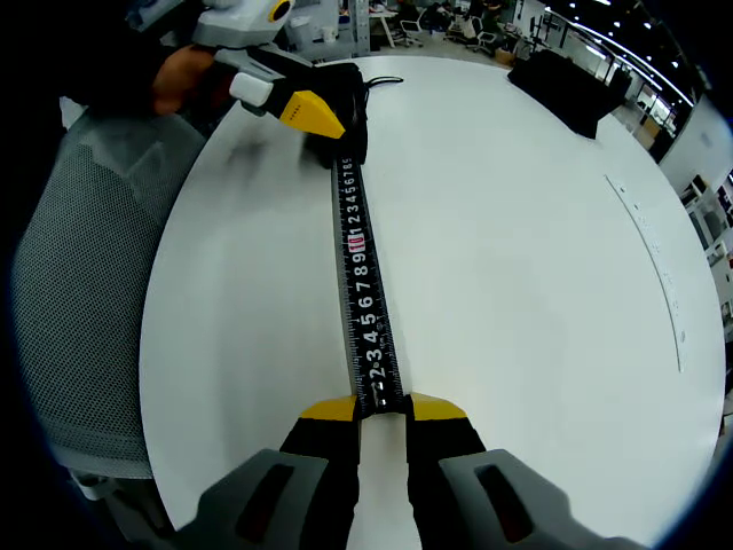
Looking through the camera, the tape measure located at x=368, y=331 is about 13 cm away.
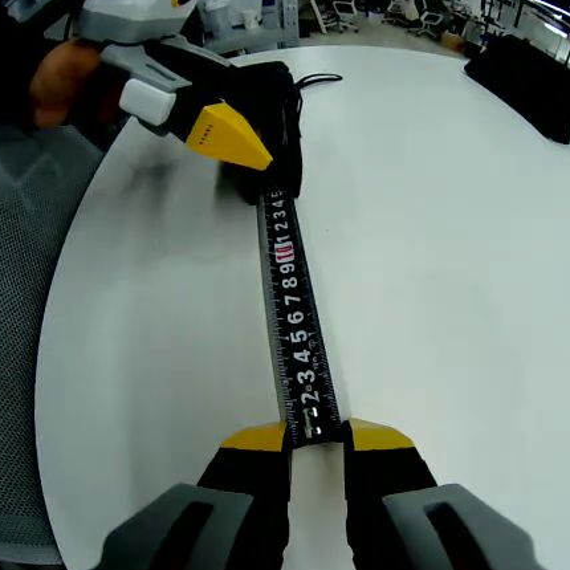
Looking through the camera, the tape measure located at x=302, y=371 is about 12 cm away.
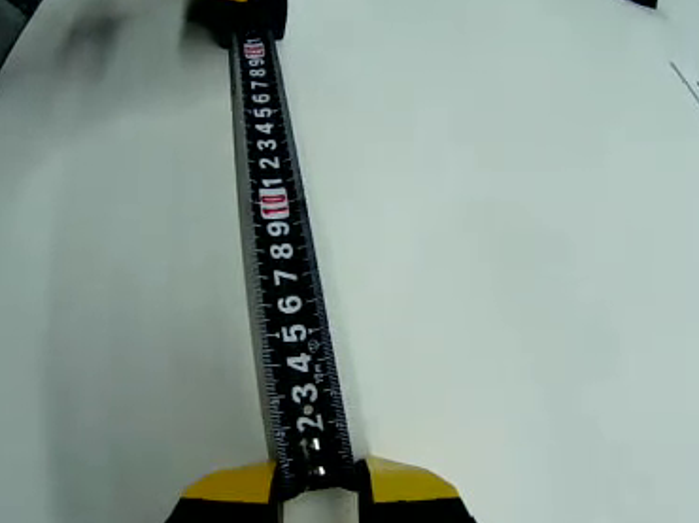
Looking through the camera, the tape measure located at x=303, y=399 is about 12 cm away.
